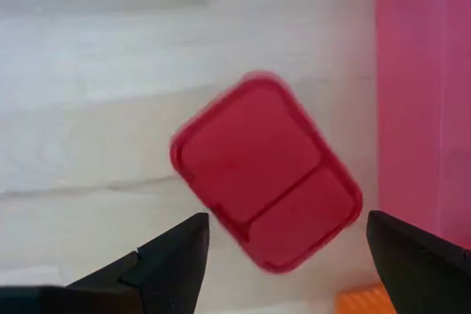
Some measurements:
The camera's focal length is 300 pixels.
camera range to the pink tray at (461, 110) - 0.185 m.
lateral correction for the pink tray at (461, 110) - Right.
